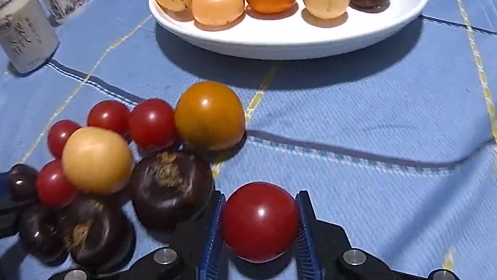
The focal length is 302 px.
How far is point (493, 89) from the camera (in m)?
0.170
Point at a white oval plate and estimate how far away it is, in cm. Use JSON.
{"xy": [209, 39], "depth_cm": 18.4}
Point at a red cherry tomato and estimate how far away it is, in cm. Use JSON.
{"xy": [258, 221], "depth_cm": 10.1}
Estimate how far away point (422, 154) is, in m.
0.153
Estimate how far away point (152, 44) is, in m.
0.251
